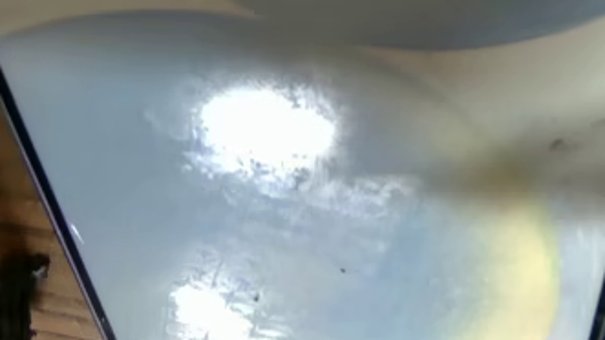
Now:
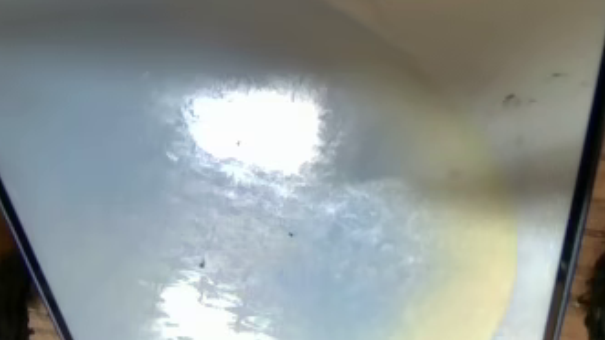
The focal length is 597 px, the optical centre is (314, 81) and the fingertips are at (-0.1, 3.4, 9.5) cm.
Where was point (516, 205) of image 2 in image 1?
[557, 235]
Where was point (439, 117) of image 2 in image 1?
[488, 160]
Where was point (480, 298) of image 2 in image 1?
[523, 327]
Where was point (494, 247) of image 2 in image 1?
[538, 282]
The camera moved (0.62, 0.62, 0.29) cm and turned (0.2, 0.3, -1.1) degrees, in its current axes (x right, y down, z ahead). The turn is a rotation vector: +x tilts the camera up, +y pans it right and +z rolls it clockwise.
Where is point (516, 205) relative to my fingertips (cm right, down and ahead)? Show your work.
Match in image 1: (557, 235)
Lens distortion: small
Without the rotation = (557, 235) rotated by (-0.2, -0.3, 1.1) degrees = (551, 242)
Shift in y = 242 - 205 = 37 px
Pixels from centre = 242 - 81 = 161 px
Depth = (focal length · move down - pixels from centre · move ahead) / shift = (597 · 0.62 - 161 · 0.29) / 37 = (370.14 - 46.69) / 37 = 323.45 / 37 = 8.7 cm
Right of the camera = (x - centre x) · depth / focal length = (516 - 314) · 8.7 / 597 = 2.9 cm
Down from the camera = (y - centre y) · depth / focal length = (205 - 81) · 8.7 / 597 = 1.8 cm
Offset = (right, down, depth) - fingertips = (2.9, 1.8, 8.7) - (-0.1, 3.4, 9.5) = (3.0, -1.6, -0.8) cm
Would closing now pinch that exact spot? maybe
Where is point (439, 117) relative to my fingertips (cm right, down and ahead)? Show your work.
Match in image 1: (488, 160)
Lens distortion: small
Without the rotation = (488, 160) rotated by (-0.2, -0.3, 1.1) degrees = (483, 165)
Shift in y = 165 - 117 = 48 px
Pixels from centre = 165 - 81 = 84 px
Depth = (focal length · move down - pixels from centre · move ahead) / shift = (597 · 0.62 - 84 · 0.29) / 48 = (370.14 - 24.36) / 48 = 345.78 / 48 = 7.2 cm
Right of the camera = (x - centre x) · depth / focal length = (439 - 314) · 7.2 / 597 = 1.5 cm
Down from the camera = (y - centre y) · depth / focal length = (117 - 81) · 7.2 / 597 = 0.4 cm
Offset = (right, down, depth) - fingertips = (1.5, 0.4, 7.2) - (-0.1, 3.4, 9.5) = (1.6, -3.0, -2.3) cm
Would closing now pinch that exact spot? no
